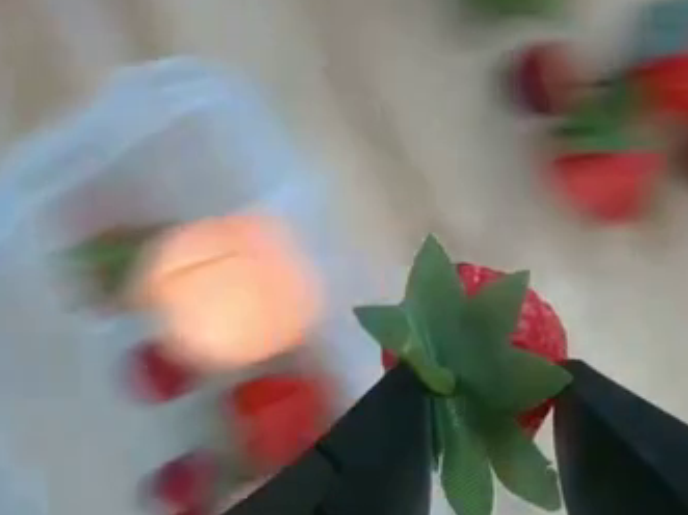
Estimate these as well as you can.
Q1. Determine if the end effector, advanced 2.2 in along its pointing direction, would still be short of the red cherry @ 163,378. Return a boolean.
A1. true

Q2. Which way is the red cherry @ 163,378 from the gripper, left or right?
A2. To reach the red cherry @ 163,378, the hand has to go left.

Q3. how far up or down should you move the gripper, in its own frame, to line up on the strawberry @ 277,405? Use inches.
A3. For the arm to point straight at the strawberry @ 277,405, its up/down shift in the gripper's own frame is 3.0 in down.

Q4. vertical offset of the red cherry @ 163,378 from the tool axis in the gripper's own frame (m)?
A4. For the arm to point straight at the red cherry @ 163,378, its up/down shift in the tool frame is 0.072 m down.

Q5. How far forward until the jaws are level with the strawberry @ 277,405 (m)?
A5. The forward distance from the fingertips along the approach axis to the strawberry @ 277,405 is 0.116 m.

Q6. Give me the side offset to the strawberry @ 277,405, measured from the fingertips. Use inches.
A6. The left-right offset of the strawberry @ 277,405 with respect to the end effector is 2.8 in left.

